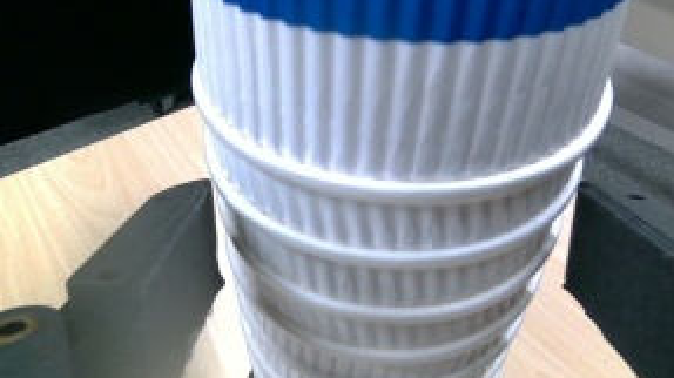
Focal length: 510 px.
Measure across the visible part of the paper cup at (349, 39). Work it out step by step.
Physical size ≈ 5.1 cm
Edge pixels: (196, 39), (616, 39)
Size in pixels = 616 - 196 = 420 px
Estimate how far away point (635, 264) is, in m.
0.081
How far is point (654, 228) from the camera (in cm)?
7.8
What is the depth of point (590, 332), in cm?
35.3
